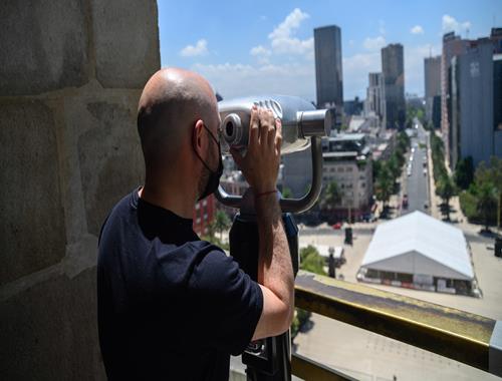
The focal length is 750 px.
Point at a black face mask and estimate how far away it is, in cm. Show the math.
Location: (212, 173)
Endpoints: (205, 124), (210, 194)
Size in pixels = √((210 - 205)² + (194 - 124)²) = 70 px
Real size ≈ 13.0 cm
Depth = focal length · real size / size in pixels = 750 · 13.0 / 70 = 139.3 cm
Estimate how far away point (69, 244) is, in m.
1.563
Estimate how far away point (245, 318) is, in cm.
121.5
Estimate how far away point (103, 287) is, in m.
1.285
